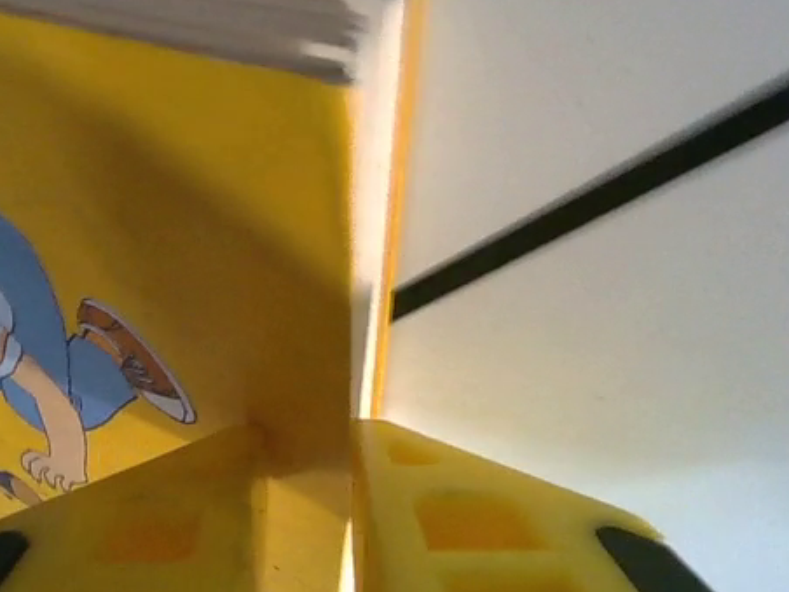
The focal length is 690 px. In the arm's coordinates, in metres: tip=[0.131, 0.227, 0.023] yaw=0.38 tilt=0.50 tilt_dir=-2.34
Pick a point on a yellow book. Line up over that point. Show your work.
Yellow book: pixel (67, 178)
Where the gripper would land: (308, 462)
Offset right in the picture: about -0.028 m
Offset up in the picture: about 0.039 m
Picture right, in the arm's axes = (cos(yaw), sin(yaw)) = (cos(0.38), sin(0.38)) = (0.929, 0.371)
Picture up, in the arm's axes = (-sin(yaw), cos(yaw)) = (-0.371, 0.929)
Move = offset right * picture right + offset up * picture up = -0.028 * (0.929, 0.371) + 0.039 * (-0.371, 0.929) = (-0.040, 0.026) m
Goal = tip + move = (0.131, 0.227) + (-0.040, 0.026) = (0.091, 0.253) m
Length of the move = sqrt((-0.040)^2 + 0.026^2) = 0.048 m
Lined up before the move (within 0.02 m)? 0.048 >= 0.02, so no
